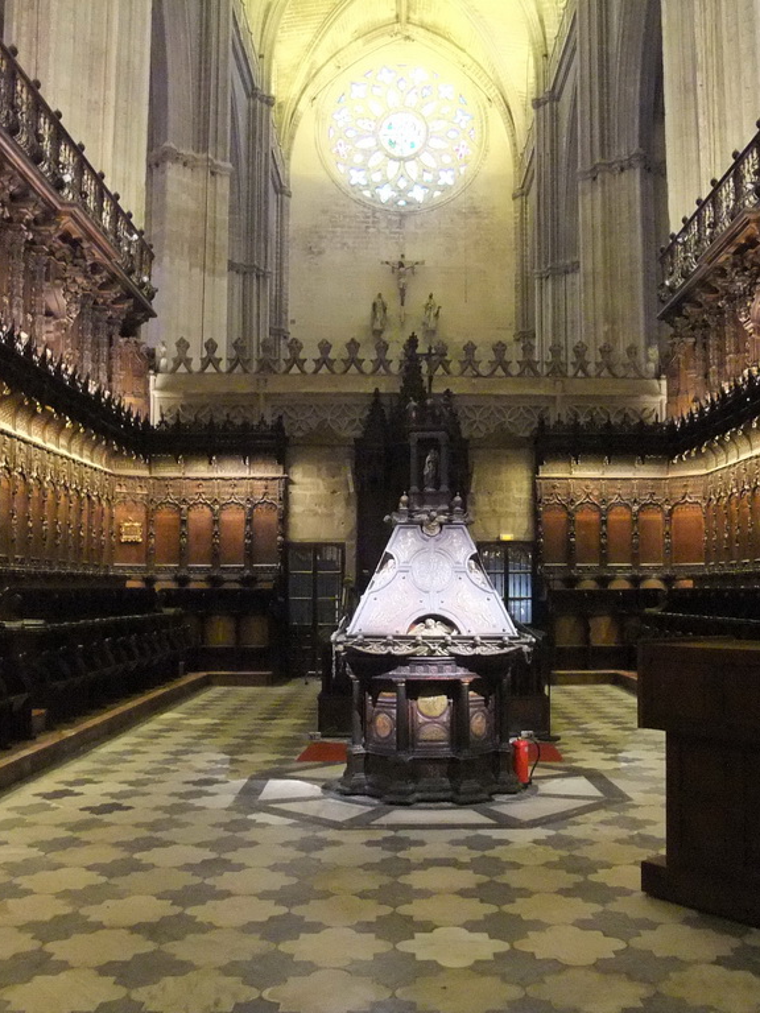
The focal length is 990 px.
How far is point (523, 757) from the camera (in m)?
6.816
